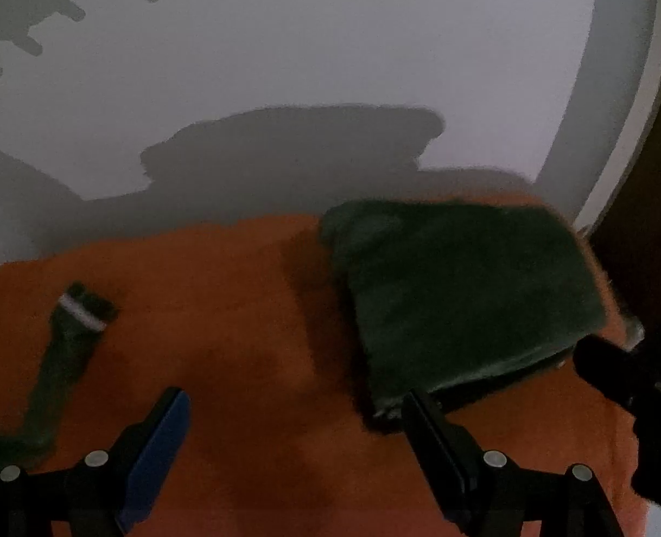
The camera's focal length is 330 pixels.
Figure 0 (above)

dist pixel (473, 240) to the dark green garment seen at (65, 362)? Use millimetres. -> 632 millimetres.
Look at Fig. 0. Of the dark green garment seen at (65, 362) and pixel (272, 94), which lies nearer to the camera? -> The dark green garment seen at (65, 362).
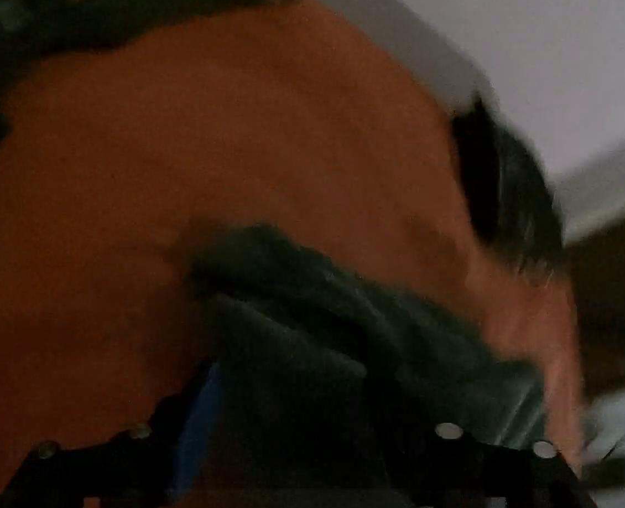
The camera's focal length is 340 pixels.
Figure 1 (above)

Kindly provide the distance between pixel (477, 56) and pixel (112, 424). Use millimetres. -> 1013 millimetres.
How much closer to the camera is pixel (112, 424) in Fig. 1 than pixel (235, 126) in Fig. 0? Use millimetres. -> 434 millimetres.
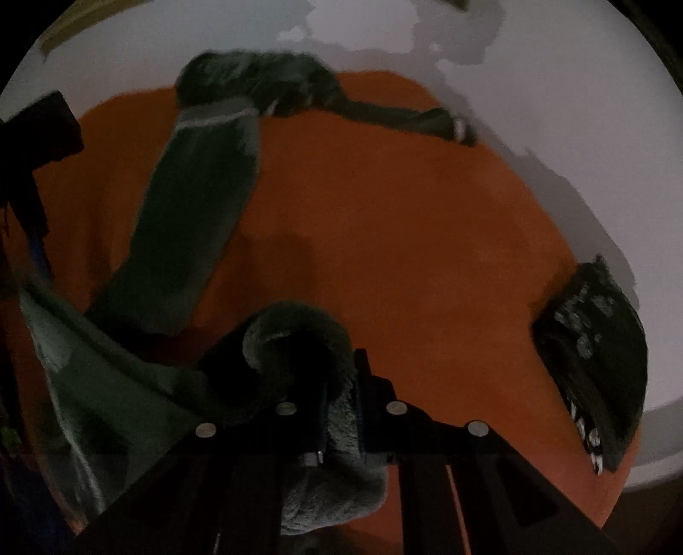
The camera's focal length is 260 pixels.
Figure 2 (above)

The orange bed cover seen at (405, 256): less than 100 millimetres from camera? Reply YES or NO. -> NO.
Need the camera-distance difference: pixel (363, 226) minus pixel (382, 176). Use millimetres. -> -63 millimetres.
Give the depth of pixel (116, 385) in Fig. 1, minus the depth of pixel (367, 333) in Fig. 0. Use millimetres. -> -193 millimetres.
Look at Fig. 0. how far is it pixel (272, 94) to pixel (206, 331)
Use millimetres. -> 429 millimetres.
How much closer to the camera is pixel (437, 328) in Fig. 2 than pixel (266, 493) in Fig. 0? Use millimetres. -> 75 millimetres.
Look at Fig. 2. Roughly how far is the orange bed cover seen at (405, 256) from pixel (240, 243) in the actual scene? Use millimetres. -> 186 millimetres.
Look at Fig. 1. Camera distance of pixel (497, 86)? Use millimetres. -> 805 millimetres.
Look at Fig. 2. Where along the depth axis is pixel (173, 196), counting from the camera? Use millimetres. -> 265 millimetres.
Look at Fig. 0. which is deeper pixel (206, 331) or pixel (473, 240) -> Pixel (206, 331).
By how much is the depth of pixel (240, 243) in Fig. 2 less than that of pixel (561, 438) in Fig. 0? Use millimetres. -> 94 millimetres.
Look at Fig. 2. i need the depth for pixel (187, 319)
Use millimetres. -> 218 millimetres.
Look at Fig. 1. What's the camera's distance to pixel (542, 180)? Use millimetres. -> 631 millimetres.
